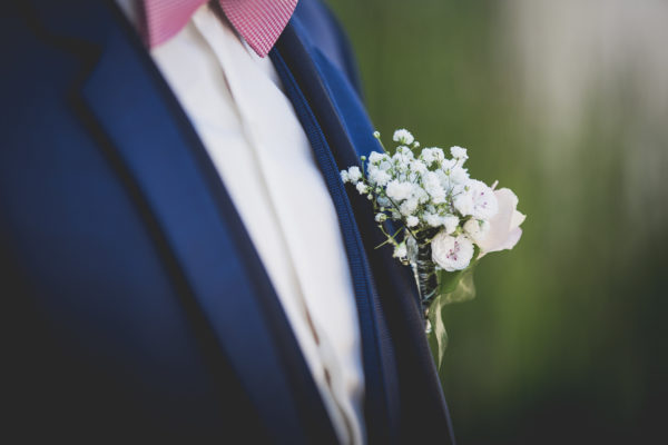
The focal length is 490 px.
**gripper aperture needed for the green leaf at (439, 304)? Answer in a sentence.**
To grasp the green leaf at (439, 304), the gripper must open about 0.027 metres.

**How much length does the green leaf at (439, 304) have? Answer in a sentence.**
The longest visible dimension of the green leaf at (439, 304) is 0.077 metres.

